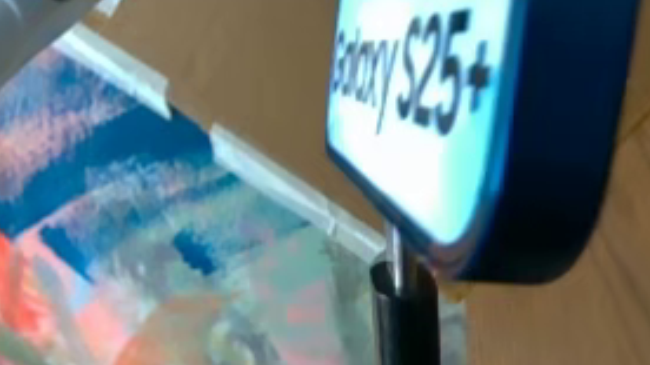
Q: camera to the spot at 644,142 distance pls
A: Approx. 708 millimeters
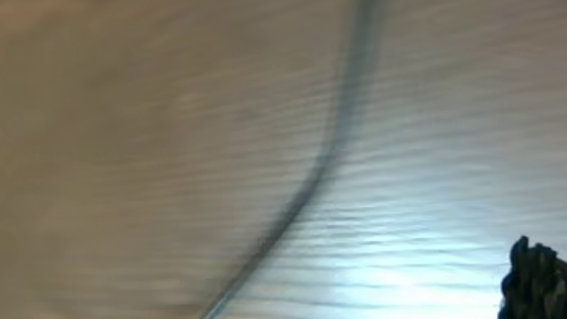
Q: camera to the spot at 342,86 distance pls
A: Approx. 211 millimeters
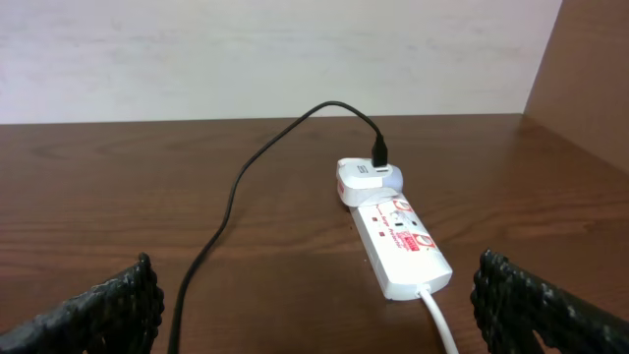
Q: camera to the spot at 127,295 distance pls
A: Approx. 81 millimeters
